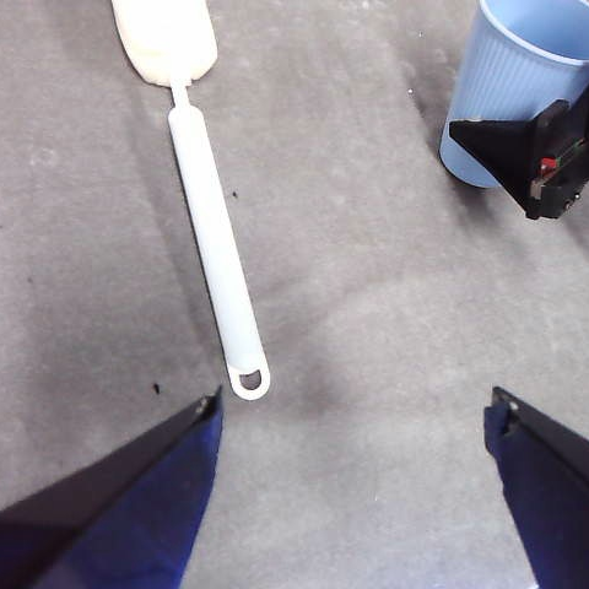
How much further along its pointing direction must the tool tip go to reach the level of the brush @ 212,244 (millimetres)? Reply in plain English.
The axial distance from the jaws to the brush @ 212,244 is 161 mm.
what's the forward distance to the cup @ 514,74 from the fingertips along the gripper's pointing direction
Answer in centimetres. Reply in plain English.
Along the tool axis, the cup @ 514,74 sits beyond the tool tip by 21.7 cm.
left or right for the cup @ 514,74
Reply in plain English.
Compared with the jaws, the cup @ 514,74 is off to the right.
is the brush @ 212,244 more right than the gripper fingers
No.
